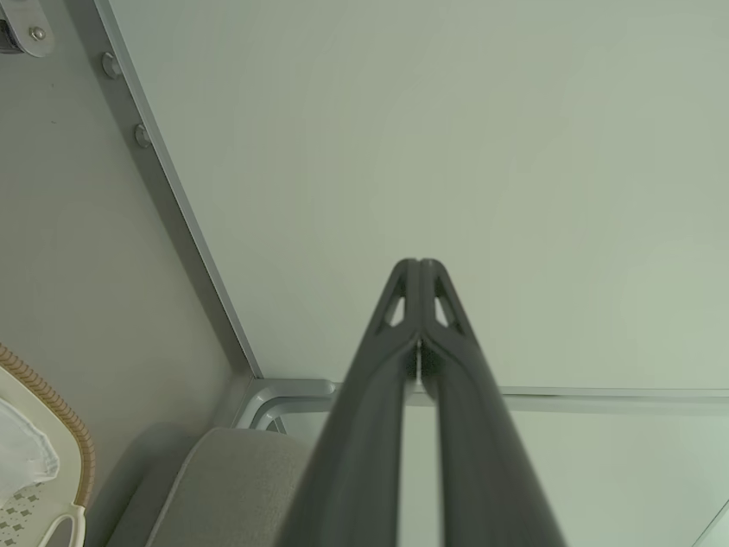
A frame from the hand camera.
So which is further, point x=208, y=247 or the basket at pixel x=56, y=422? Point x=208, y=247 lies farther out.
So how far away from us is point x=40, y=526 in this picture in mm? About 433 mm from the camera.
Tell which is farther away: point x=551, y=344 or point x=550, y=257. Point x=551, y=344 is further.
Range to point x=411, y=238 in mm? That's 661 mm.
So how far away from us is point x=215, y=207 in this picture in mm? Depth: 694 mm.
